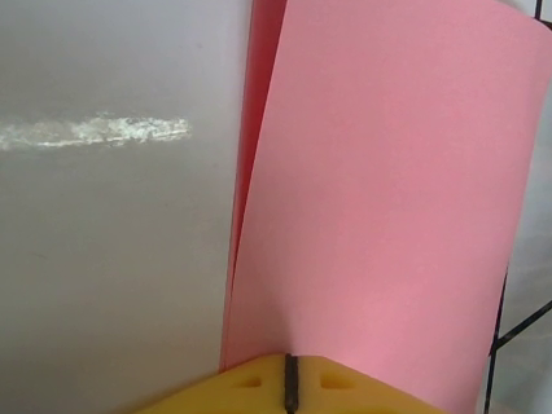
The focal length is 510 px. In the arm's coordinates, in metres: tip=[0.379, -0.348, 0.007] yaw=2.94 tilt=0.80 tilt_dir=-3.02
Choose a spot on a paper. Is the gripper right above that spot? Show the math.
Paper: pixel (389, 152)
Spot straight below the gripper: (282, 375)
Offset right in the picture: about 0.030 m
Offset up in the picture: about 0.040 m
Picture right, in the arm's axes = (cos(yaw), sin(yaw)) = (cos(2.94), sin(2.94)) = (-0.980, 0.200)
Picture up, in the arm's axes = (-sin(yaw), cos(yaw)) = (-0.200, -0.980)
Move = offset right * picture right + offset up * picture up = 0.030 * (-0.980, 0.200) + 0.040 * (-0.200, -0.980) = (-0.037, -0.033) m
Target = tip + move = (0.379, -0.348) + (-0.037, -0.033) = (0.342, -0.381) m
Distance to move = sqrt((-0.037)^2 + (-0.033)^2) = 0.050 m
Lined up (within 0.02 m)? 0.050 >= 0.02, so no
